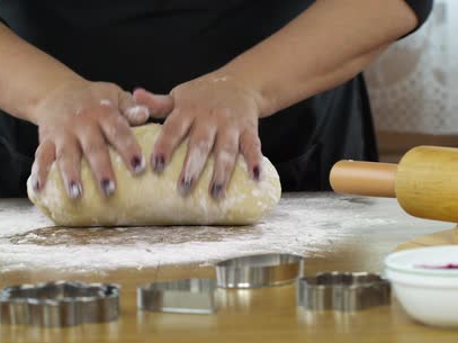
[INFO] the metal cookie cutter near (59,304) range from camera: 1.25 meters
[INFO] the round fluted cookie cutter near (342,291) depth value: 1.27 meters
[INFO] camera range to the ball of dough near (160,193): 1.77 meters
